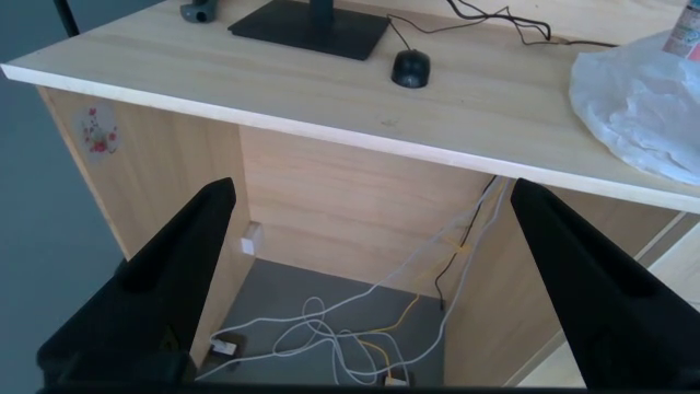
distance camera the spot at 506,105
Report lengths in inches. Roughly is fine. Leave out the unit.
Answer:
18
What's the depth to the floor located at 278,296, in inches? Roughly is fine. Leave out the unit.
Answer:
48
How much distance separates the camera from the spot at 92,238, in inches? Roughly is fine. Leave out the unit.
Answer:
50
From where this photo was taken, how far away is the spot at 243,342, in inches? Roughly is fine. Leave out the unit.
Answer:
44
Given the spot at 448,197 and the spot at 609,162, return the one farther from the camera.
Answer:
spot at 448,197
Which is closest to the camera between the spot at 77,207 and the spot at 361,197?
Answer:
spot at 361,197
